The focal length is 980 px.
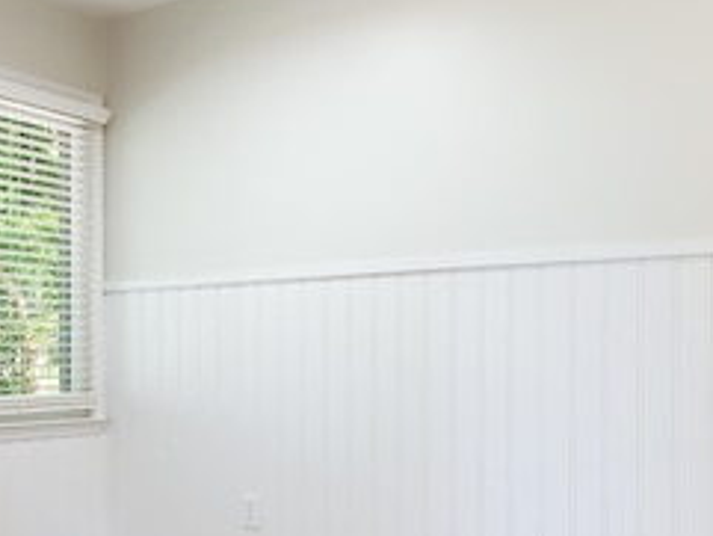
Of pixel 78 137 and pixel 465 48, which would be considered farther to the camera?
pixel 78 137

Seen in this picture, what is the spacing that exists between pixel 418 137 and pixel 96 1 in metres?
1.63

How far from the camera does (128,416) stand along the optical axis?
14.3 feet

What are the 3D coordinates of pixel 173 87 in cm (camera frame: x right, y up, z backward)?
(-82, 79, -438)

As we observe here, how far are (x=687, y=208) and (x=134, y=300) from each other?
7.69 feet

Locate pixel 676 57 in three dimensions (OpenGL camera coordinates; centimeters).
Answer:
(98, 64, -334)

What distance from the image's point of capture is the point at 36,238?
417cm

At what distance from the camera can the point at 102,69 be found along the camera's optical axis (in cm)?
456

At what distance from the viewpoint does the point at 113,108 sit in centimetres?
455

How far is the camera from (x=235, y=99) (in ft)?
13.8

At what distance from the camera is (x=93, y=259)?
4.44 metres

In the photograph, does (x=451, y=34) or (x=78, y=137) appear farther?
(x=78, y=137)

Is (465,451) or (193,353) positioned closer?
(465,451)

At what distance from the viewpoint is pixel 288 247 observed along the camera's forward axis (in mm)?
4004

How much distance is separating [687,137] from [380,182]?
1077 millimetres

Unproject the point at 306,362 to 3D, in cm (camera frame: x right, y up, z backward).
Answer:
(-21, -38, -391)

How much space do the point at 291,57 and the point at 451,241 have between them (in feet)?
3.42

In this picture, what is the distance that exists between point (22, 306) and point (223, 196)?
3.22 feet

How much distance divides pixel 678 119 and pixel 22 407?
2703mm

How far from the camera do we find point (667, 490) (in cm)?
319

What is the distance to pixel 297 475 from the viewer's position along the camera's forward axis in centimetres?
389
